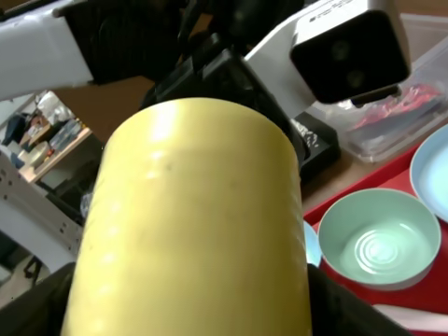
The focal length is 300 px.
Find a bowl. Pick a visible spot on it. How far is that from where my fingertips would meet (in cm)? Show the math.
Where the fingertips would meet: pixel (188, 278), depth ≈ 9.5 cm
Bowl: pixel (380, 230), depth ≈ 36.1 cm
Forward = object depth - fingertip depth = 36.1 - 9.5 = 26.6 cm
Right of the fingertips ≈ 23.0 cm
Down from the fingertips ≈ 4.1 cm
Distance = √(forward² + right² + down²) = √(26.6² + 23.0² + 4.1²) = 35.4 cm
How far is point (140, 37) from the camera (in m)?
0.204
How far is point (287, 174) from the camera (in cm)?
8.9
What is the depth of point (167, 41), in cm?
20.6
